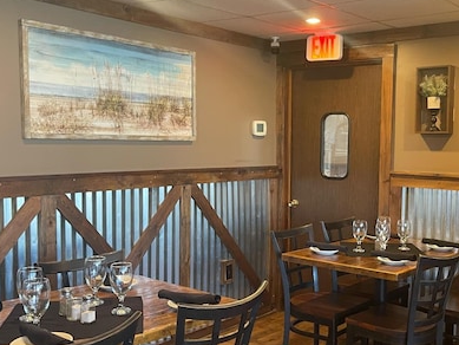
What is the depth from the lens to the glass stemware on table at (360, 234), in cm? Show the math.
Edge pixels: (359, 219), (359, 253)
True span parallel to the image plane ≈ 25.1 cm
Apparent span = 253 − 219 = 34 px
Focal length ≈ 560 px
Distance from the camera = focal length × true span ÷ apparent span = 560 × 25.1 ÷ 34 = 413.4 cm
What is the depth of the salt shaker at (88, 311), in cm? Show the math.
Edge pixels: (88, 295), (88, 323)
True span parallel to the image plane ≈ 12.0 cm
Apparent span = 323 − 295 = 28 px
Distance from the camera = focal length × true span ÷ apparent span = 560 × 12.0 ÷ 28 = 240.0 cm
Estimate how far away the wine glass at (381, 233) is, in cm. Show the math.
Edge pixels: (383, 215), (383, 250)
True span parallel to the image plane ≈ 25.3 cm
Apparent span = 250 − 215 = 35 px
Distance from the camera = focal length × true span ÷ apparent span = 560 × 25.3 ÷ 35 = 404.8 cm
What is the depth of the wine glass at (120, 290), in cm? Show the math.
Edge pixels: (120, 261), (124, 315)
True span parallel to the image plane ≈ 24.3 cm
Apparent span = √((124 − 120)² + (315 − 261)²) = 54 px
Distance from the camera = focal length × true span ÷ apparent span = 560 × 24.3 ÷ 54 = 252.0 cm
